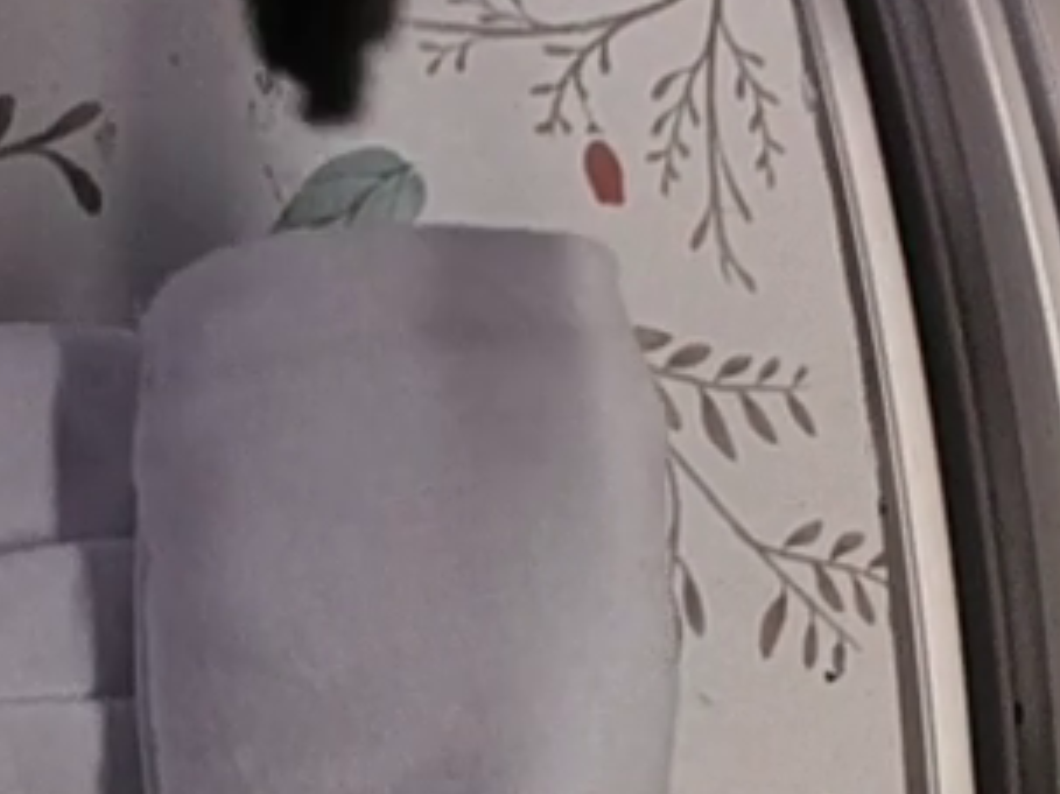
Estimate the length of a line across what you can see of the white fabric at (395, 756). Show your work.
True span ≈ 4.1 cm
Edge pixels: (149, 761), (670, 752)
Span in the image = √((670 - 149)² + (761 - 752)²) = 521 px
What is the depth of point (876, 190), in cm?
18.8
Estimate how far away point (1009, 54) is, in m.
0.18
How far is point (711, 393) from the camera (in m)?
0.14
